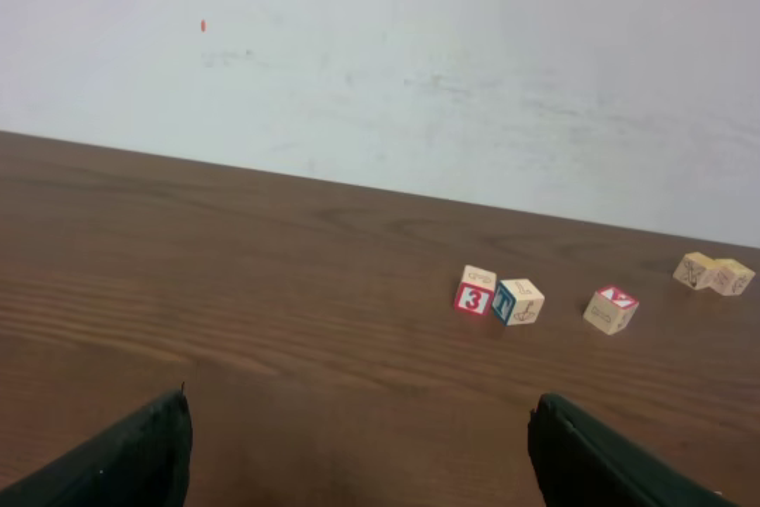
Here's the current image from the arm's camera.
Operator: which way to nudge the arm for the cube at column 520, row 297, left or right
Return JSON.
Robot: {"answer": "right"}
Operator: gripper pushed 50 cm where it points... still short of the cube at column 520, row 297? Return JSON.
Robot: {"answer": false}
